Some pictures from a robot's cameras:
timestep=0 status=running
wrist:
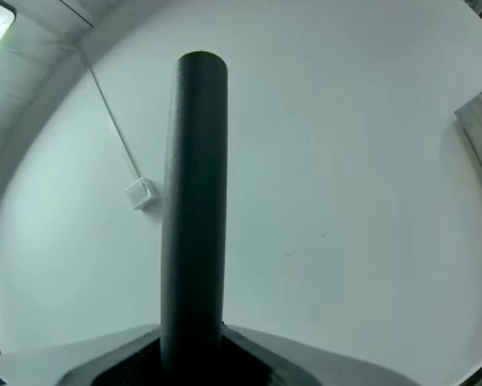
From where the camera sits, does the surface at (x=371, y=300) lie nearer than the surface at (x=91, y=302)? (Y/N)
Y
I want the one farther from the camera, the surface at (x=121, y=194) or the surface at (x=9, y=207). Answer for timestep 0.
the surface at (x=9, y=207)
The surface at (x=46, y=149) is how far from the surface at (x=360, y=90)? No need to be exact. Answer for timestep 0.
150 centimetres
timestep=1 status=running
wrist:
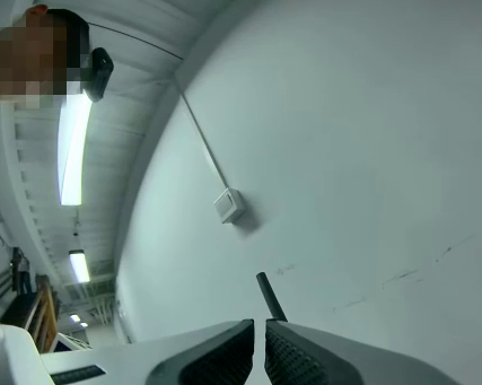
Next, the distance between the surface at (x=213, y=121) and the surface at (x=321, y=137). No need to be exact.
49 centimetres
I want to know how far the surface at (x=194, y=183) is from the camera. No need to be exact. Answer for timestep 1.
79 centimetres
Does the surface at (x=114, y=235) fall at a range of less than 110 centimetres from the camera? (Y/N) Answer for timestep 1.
N
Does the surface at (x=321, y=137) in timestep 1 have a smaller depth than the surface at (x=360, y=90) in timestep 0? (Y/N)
Y
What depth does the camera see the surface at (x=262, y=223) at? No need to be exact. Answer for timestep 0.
60 centimetres
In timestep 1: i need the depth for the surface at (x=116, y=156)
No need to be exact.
152 centimetres
